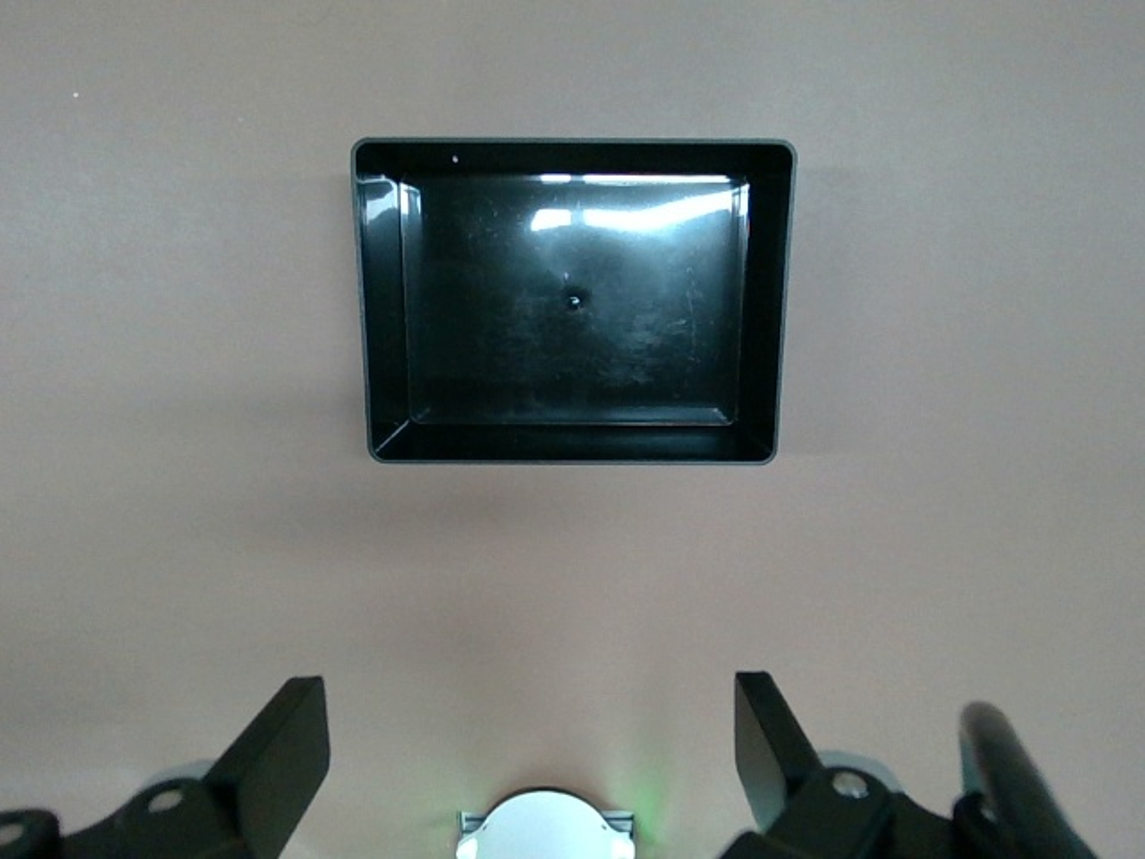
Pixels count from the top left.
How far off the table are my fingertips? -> The drop is 48.1 centimeters.
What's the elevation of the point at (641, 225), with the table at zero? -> It's 0.0 centimeters up.
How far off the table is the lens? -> The camera is at 62.7 centimeters.
